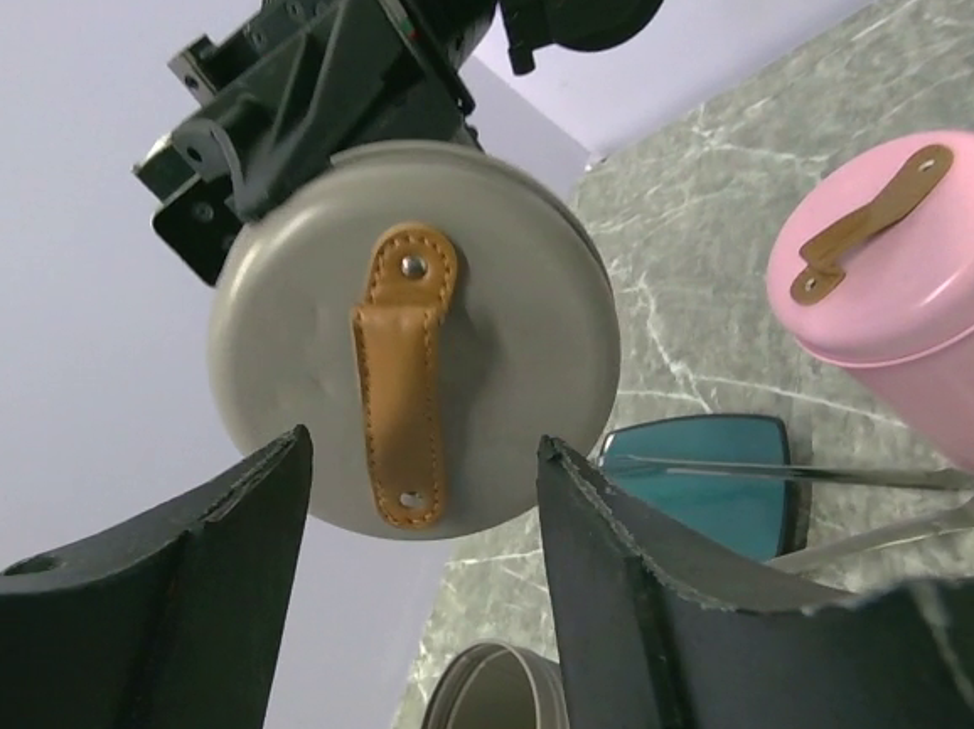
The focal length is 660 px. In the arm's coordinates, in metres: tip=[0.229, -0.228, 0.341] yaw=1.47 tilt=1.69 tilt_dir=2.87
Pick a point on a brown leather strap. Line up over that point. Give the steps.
Brown leather strap: pixel (401, 312)
Where the gripper would land: right of the picture
Gap right in the picture: about 0.017 m, ignoring height (the point only appears left of the landing spot because of the viewpoint)
Gap up in the picture: about 0.017 m
Picture right, in the arm's axes = (cos(yaw), sin(yaw)) = (cos(1.47), sin(1.47)) = (0.101, 0.995)
Picture up, in the arm's axes = (-sin(yaw), cos(yaw)) = (-0.995, 0.101)
Move = gap right * picture right + gap up * picture up = 0.017 * (0.101, 0.995) + 0.017 * (-0.995, 0.101) = (-0.015, 0.019) m
Target = tip + move = (0.229, -0.228) + (-0.015, 0.019) = (0.214, -0.209) m
Length of the move = sqrt((-0.015)^2 + 0.019^2) = 0.024 m
Lined up already (within 0.02 m)? 0.024 >= 0.02, so no
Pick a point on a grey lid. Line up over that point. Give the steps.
Grey lid: pixel (528, 334)
Where the gripper would land: right of the picture
Gap right in the picture: about 0.026 m, ignoring height (the point only appears left of the landing spot because of the viewpoint)
Gap up in the picture: about 0.025 m
Picture right, in the arm's axes = (cos(yaw), sin(yaw)) = (cos(1.47), sin(1.47)) = (0.101, 0.995)
Picture up, in the arm's axes = (-sin(yaw), cos(yaw)) = (-0.995, 0.101)
Move = gap right * picture right + gap up * picture up = 0.026 * (0.101, 0.995) + 0.025 * (-0.995, 0.101) = (-0.022, 0.028) m
Target = tip + move = (0.229, -0.228) + (-0.022, 0.028) = (0.207, -0.200) m
Length of the move = sqrt((-0.022)^2 + 0.028^2) = 0.036 m
Lined up already (within 0.02 m)? 0.036 >= 0.02, so no
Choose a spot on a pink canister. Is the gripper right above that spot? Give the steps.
Pink canister: pixel (880, 258)
Where the gripper would land: right of the picture
Gap right in the picture: about 0.091 m, ignoring height (the point only appears left of the landing spot because of the viewpoint)
Gap up in the picture: about 0.138 m
Picture right, in the arm's axes = (cos(yaw), sin(yaw)) = (cos(1.47), sin(1.47)) = (0.101, 0.995)
Picture up, in the arm's axes = (-sin(yaw), cos(yaw)) = (-0.995, 0.101)
Move = gap right * picture right + gap up * picture up = 0.091 * (0.101, 0.995) + 0.138 * (-0.995, 0.101) = (-0.128, 0.104) m
Target = tip + move = (0.229, -0.228) + (-0.128, 0.104) = (0.101, -0.124) m
Length of the move = sqrt((-0.128)^2 + 0.104^2) = 0.165 m
Lined up (within 0.02 m)? 0.165 >= 0.02, so no
